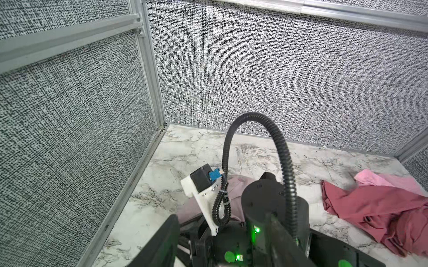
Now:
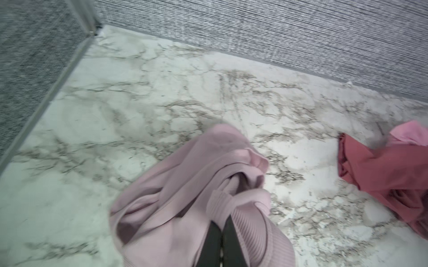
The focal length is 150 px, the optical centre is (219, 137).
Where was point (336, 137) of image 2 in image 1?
[319, 183]
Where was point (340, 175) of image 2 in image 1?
[325, 209]
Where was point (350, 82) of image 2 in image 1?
[324, 146]
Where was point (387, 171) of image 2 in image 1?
[356, 204]
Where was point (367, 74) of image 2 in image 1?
[335, 140]
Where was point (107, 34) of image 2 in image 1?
[171, 129]
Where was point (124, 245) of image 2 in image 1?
hidden
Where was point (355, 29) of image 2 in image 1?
[315, 117]
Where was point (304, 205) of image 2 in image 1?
hidden
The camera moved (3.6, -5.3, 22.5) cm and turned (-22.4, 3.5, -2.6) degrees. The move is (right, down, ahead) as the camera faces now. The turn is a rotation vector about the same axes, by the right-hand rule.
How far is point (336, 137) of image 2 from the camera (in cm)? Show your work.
In image 1: (319, 183)
Lens distortion: small
With the camera's turn undone = (319, 183) rotated by (22.4, -3.5, 2.6) degrees = (302, 126)
Disparity in x = 302 - 336 = -34 px
Pixels from centre = 302 - 219 = 83 px
Depth = (focal length · move right - pixels from centre · move ahead) / disparity = (150 · 3.6 - 83 · 22.5) / (-34) = (540 - 1867.5) / (-34) = -1327.5 / (-34) = 39.0 cm
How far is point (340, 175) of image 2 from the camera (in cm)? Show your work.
In image 1: (325, 209)
Lens distortion: small, but non-square pixels can throw off triangulation
Depth by eye ≈ 34.7 cm
